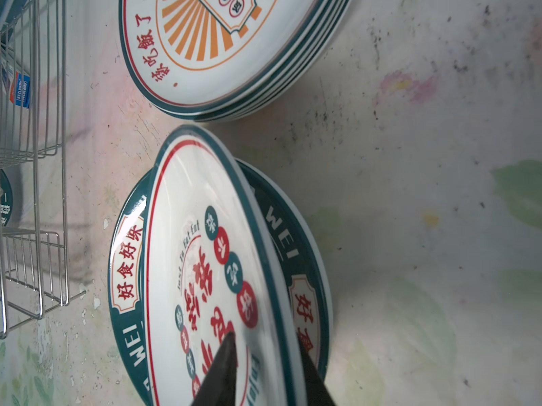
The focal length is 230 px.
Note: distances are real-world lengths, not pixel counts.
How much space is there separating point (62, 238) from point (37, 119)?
189mm

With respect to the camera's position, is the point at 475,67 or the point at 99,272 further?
the point at 99,272

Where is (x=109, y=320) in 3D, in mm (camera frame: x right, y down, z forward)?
(-192, 130, 254)

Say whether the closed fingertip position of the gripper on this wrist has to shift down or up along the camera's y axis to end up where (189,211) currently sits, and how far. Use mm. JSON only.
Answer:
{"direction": "up", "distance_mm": 49}

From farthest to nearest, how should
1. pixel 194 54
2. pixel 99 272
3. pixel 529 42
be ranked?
pixel 99 272, pixel 194 54, pixel 529 42

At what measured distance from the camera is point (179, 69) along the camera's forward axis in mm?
167

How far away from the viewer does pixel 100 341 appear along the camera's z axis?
262 millimetres

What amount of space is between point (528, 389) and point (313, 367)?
0.120 metres

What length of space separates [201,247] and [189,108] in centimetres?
8.5

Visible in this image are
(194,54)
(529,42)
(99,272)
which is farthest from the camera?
(99,272)

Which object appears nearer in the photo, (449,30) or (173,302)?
(449,30)

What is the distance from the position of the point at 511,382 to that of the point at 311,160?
0.144 m

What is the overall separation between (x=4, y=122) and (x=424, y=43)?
25.17 inches

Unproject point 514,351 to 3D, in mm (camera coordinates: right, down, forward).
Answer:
(115, 66, 112)

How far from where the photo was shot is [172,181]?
0.515ft

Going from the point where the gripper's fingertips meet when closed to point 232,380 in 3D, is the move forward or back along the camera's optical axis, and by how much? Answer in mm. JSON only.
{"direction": "back", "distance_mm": 18}

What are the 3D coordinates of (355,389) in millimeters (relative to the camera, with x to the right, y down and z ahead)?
(52, 108, 140)

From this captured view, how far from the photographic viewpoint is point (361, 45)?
0.145 m

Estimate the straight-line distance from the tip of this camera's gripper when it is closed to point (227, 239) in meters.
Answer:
0.046

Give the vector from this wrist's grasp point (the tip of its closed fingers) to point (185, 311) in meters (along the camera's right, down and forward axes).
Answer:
(-0.055, 0.019, 0.066)

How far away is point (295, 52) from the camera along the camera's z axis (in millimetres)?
123

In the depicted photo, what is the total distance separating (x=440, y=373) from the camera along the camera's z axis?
123mm

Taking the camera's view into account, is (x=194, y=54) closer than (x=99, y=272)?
Yes

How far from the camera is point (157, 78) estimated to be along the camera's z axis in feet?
0.561

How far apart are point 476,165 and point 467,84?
0.126 ft

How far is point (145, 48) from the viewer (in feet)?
0.586

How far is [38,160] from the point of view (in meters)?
0.340
